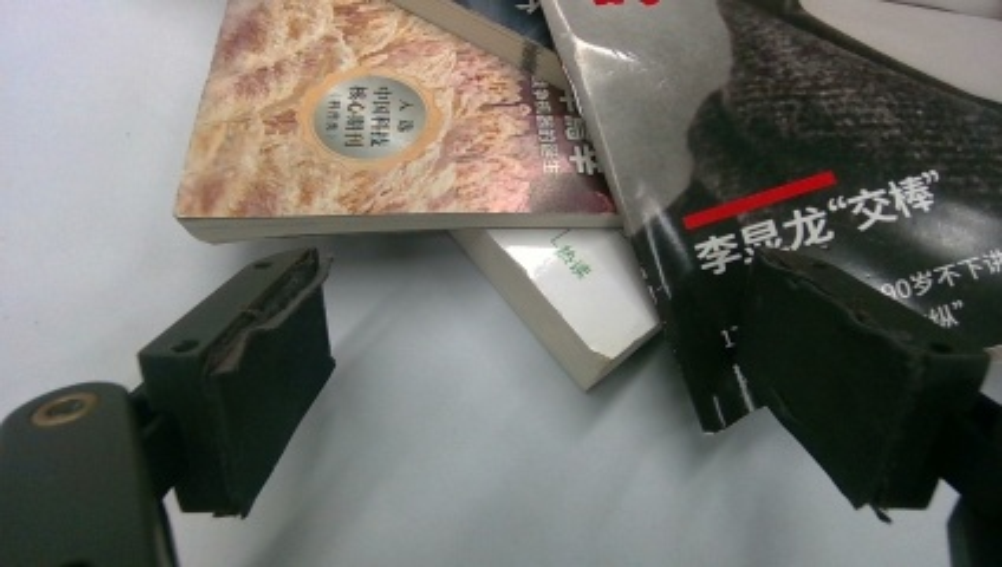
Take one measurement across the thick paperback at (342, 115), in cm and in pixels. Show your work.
Actual size ≈ 7.8 cm
Opposite edges: (196, 121), (562, 108)
Size in the image = √((562 − 196)² + (121 − 108)²) = 366 px
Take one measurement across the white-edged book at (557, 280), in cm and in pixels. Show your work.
Actual size ≈ 2.7 cm
Opposite edges: (518, 313), (617, 232)
Size in the image = √((617 − 518)² + (313 − 232)²) = 128 px
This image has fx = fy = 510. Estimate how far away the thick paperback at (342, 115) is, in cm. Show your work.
Depth = focal length × actual size / size in the image = 510 × 7.8 / 366 = 10.9 cm
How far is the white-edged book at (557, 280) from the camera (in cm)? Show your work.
Depth = focal length × actual size / size in the image = 510 × 2.7 / 128 = 10.8 cm
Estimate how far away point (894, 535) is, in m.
0.102
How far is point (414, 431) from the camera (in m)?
0.104
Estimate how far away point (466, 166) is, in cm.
10.6
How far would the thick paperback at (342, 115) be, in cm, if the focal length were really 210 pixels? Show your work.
Depth = focal length × actual size / size in the image = 210 × 7.8 / 366 = 4.5 cm
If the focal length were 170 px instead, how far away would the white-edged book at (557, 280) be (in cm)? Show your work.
Depth = focal length × actual size / size in the image = 170 × 2.7 / 128 = 3.6 cm
